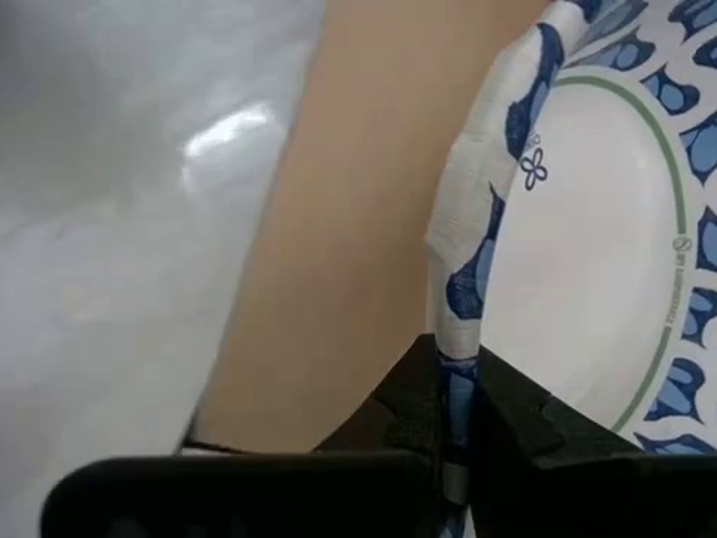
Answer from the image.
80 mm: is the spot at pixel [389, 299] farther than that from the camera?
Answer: Yep.
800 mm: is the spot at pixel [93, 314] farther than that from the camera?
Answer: Nope.
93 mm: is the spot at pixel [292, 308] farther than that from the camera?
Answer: Yep.
